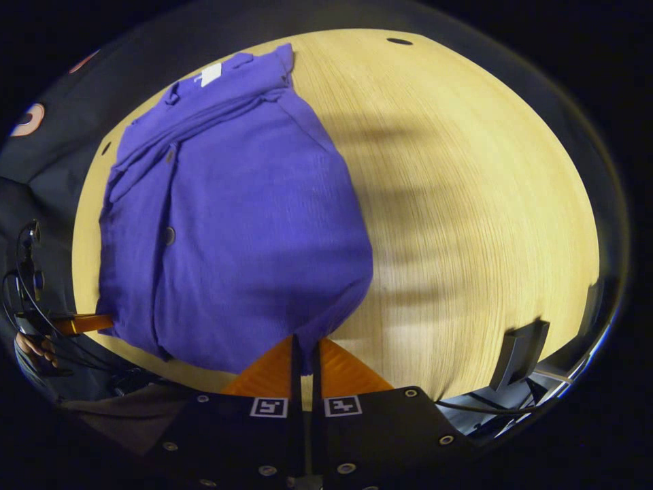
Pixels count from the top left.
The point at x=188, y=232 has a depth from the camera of 7.0 in.
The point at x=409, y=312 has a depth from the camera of 6.0 in.
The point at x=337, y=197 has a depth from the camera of 6.5 in.
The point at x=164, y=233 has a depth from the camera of 7.1 in.
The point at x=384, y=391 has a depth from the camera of 2.7 in.
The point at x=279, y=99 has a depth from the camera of 7.6 in.
